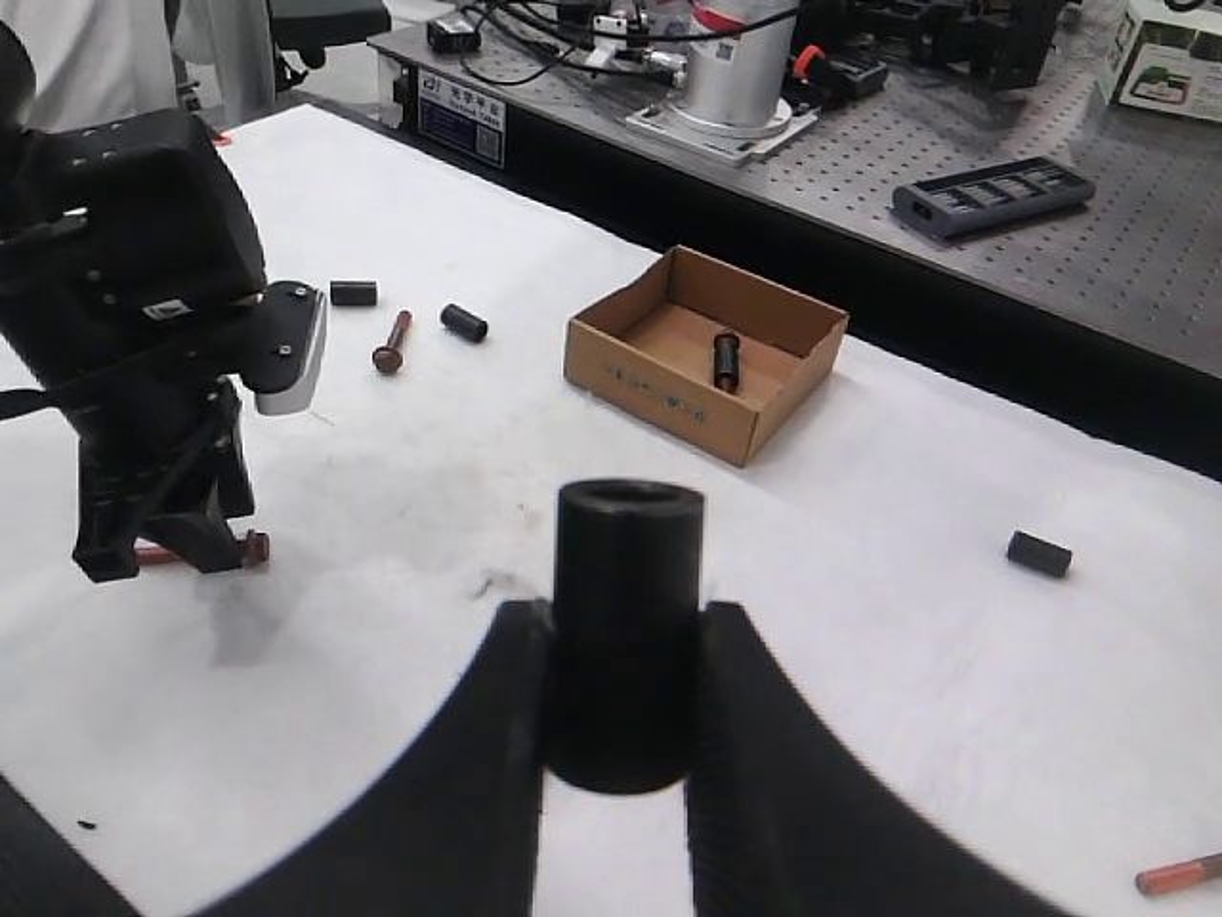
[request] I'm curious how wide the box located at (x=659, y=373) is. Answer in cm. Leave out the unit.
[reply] 16.4
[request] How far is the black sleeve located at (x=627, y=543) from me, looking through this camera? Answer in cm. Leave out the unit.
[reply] 10.7
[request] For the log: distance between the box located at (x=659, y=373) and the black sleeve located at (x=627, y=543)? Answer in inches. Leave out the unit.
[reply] 19.9
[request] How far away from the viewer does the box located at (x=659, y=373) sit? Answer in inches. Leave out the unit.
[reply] 24.1
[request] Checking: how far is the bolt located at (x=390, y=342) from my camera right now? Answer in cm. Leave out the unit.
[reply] 66.3
